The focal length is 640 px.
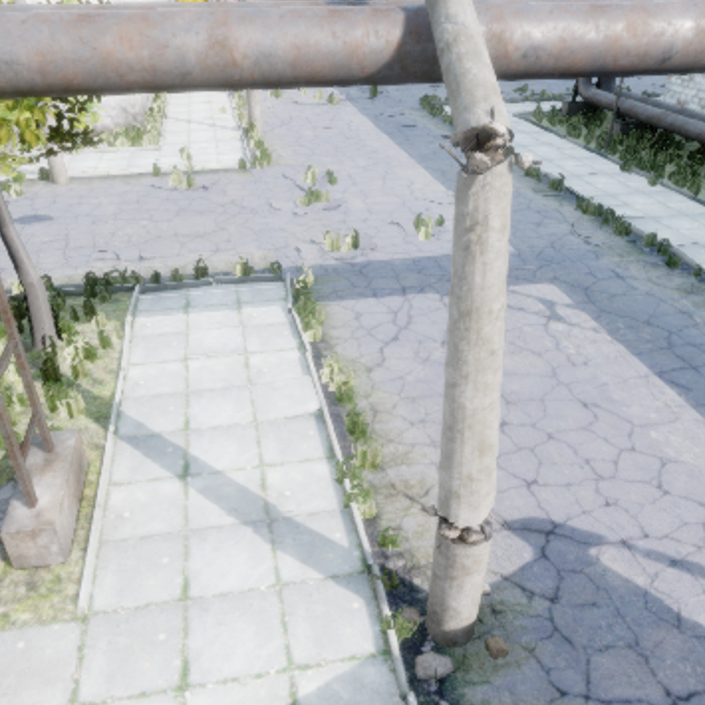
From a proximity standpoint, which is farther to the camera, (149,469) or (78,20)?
(149,469)

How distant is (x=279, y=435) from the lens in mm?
9059

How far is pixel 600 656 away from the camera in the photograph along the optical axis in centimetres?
618

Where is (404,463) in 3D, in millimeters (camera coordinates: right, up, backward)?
(685, -1524, -8584)

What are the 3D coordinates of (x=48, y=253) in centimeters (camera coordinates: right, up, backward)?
(-715, 230, -1480)

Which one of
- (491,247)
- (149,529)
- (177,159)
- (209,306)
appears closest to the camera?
(491,247)

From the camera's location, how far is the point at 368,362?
35.4 ft

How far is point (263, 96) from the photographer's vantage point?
1282 inches

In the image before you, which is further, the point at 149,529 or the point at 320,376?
the point at 320,376

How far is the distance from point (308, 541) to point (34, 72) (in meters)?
5.36

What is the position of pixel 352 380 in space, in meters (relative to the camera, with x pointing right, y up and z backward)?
(-0.02, -0.45, -9.92)

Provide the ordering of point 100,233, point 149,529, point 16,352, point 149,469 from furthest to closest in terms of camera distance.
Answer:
point 100,233 → point 149,469 → point 149,529 → point 16,352

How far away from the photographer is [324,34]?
5.00 m

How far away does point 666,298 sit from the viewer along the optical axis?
1303 cm

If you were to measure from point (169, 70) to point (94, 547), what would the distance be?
512 centimetres

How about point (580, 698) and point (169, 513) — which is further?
point (169, 513)

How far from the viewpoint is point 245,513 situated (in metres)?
7.74

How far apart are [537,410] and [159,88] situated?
6997 millimetres

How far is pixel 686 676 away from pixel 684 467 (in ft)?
10.7

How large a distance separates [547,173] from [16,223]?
50.8 feet

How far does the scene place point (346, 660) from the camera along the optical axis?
6073 millimetres

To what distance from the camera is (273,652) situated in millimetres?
6127

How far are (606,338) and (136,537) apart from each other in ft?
28.4
